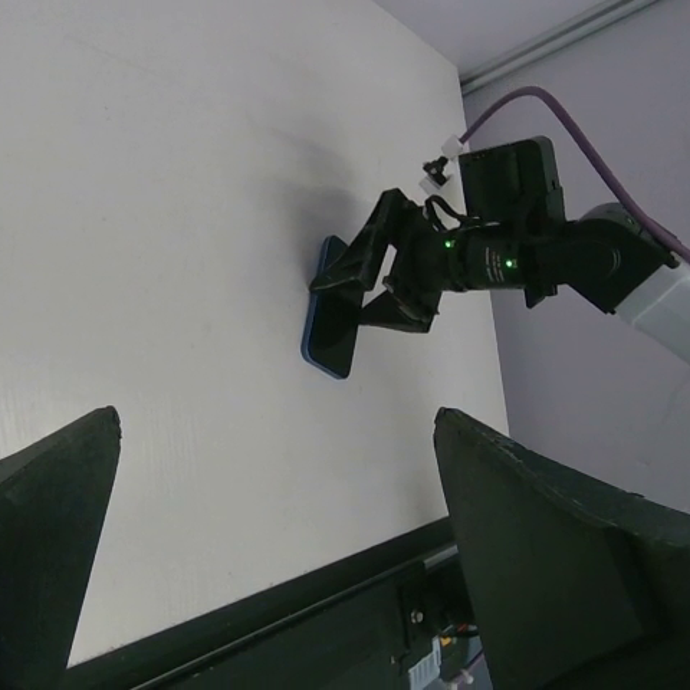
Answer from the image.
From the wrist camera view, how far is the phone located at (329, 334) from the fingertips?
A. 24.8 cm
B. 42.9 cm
B
